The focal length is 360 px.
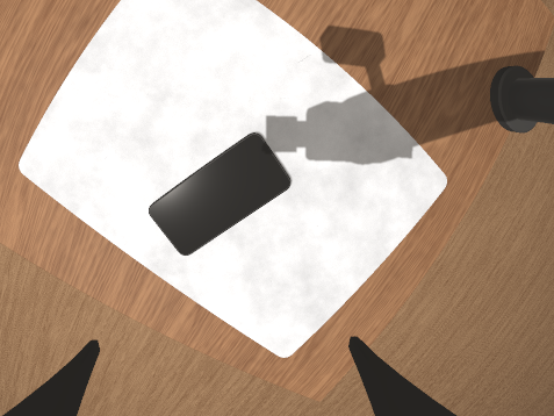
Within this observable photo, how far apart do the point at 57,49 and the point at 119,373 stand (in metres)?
1.559

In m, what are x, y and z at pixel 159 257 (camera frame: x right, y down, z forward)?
(-0.140, 0.059, 0.410)

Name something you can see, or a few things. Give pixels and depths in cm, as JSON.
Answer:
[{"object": "phone", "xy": [220, 194], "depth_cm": 39.2}]

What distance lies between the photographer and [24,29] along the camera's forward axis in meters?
0.319

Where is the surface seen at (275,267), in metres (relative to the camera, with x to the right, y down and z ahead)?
(-0.001, 0.072, 0.430)

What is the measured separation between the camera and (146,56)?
35.2 centimetres

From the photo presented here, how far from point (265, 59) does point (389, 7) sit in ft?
0.547

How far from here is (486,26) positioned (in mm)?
385

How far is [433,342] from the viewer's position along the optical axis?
1.602 m

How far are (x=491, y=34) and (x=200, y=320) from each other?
0.547 m

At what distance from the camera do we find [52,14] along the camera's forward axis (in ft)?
1.052

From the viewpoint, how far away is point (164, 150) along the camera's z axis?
0.380 metres

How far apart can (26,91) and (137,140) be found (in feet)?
0.524

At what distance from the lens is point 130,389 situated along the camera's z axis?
147.8 cm

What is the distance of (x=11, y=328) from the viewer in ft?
4.351
